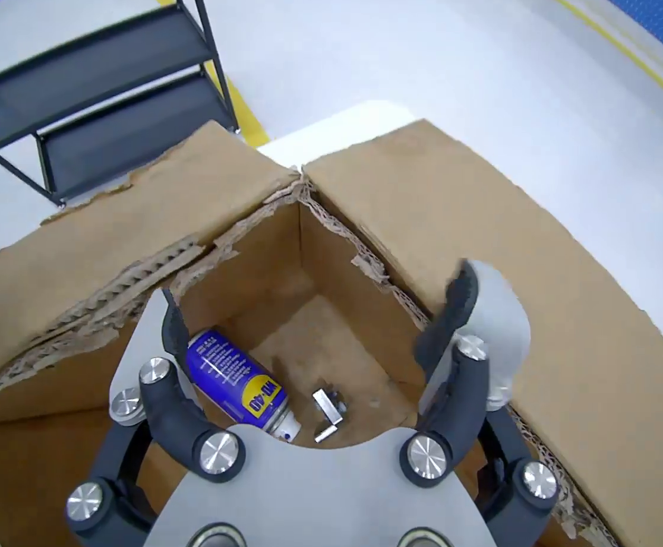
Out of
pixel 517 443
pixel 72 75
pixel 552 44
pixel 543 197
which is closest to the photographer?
pixel 517 443

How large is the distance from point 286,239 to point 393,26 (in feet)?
6.030

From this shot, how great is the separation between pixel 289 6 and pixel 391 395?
2.027m

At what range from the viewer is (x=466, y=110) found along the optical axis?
126.8 cm

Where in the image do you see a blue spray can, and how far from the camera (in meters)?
(239, 383), 0.230 meters

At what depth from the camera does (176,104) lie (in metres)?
1.196

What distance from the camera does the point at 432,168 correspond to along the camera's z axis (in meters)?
0.180

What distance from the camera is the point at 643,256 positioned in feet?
3.507

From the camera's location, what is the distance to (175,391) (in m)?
0.079

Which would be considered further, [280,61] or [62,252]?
[280,61]

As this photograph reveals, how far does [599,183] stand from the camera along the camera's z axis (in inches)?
46.12

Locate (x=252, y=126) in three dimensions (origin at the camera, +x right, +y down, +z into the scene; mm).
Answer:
(-350, -632, 1207)

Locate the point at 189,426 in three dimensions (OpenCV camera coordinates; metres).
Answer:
(-0.033, 0.036, 0.067)

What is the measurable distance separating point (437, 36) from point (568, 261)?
184.5 cm

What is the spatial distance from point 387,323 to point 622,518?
0.482ft

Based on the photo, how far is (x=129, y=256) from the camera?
0.151m

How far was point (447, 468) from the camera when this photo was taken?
0.057 metres

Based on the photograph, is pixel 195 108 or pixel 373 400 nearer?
pixel 373 400
